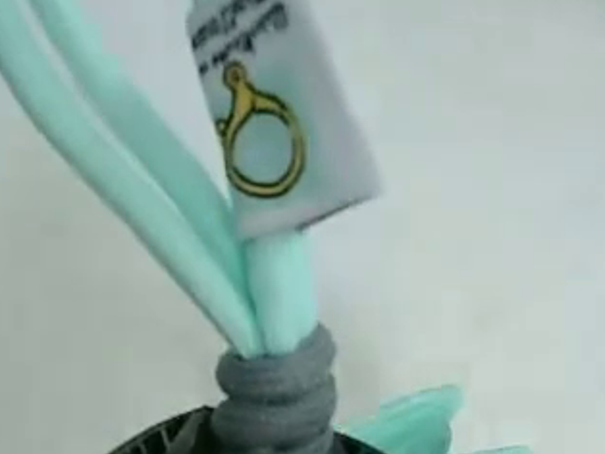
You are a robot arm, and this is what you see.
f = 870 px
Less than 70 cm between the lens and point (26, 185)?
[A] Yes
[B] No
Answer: A
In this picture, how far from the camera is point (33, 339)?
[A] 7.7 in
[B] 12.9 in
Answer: B
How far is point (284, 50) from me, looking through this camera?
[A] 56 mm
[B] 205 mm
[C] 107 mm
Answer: C
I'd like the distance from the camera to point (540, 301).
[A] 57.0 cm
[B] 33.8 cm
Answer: B
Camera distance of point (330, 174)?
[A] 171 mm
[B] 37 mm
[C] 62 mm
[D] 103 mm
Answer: D
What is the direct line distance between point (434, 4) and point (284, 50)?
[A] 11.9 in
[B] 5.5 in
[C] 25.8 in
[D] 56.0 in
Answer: A
